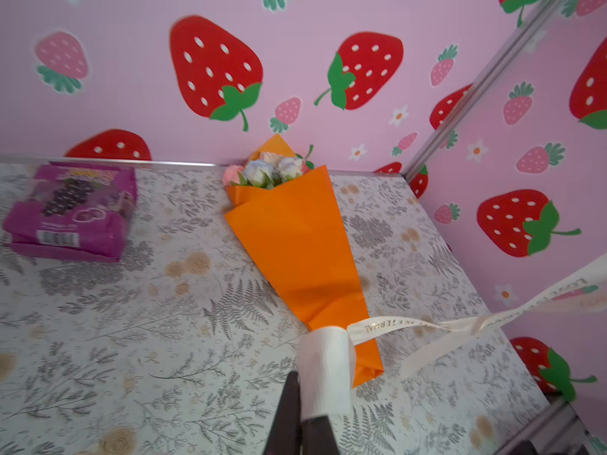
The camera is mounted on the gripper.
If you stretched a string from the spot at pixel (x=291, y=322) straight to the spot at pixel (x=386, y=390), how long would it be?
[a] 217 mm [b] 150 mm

a

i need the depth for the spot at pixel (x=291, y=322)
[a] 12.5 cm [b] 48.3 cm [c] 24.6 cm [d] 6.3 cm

b

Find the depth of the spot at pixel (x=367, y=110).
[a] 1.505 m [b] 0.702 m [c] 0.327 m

b

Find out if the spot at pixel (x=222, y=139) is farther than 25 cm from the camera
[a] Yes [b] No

a

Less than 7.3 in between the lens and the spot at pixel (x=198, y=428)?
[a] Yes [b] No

b

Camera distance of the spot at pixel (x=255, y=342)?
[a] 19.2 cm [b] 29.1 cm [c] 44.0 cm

c

